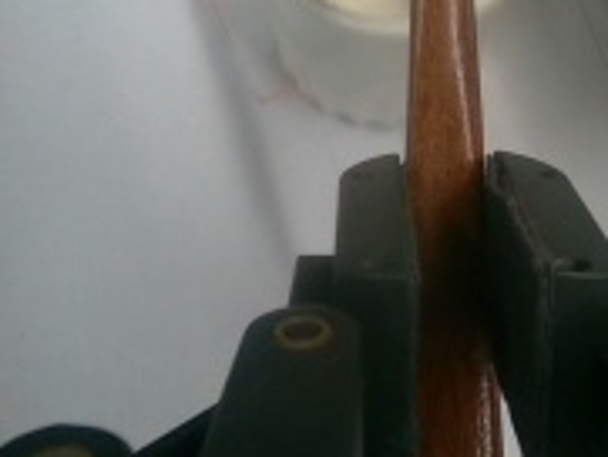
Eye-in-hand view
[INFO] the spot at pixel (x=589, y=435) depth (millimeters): 74
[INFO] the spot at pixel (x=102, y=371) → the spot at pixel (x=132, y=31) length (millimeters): 102
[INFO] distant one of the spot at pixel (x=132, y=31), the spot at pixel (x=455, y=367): spot at pixel (x=132, y=31)
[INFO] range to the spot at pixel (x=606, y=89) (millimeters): 217
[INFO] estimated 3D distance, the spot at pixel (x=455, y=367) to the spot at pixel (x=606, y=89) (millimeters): 161
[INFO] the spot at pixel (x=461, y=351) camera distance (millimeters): 89
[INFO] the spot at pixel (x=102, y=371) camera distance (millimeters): 211
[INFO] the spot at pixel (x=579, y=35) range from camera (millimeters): 221
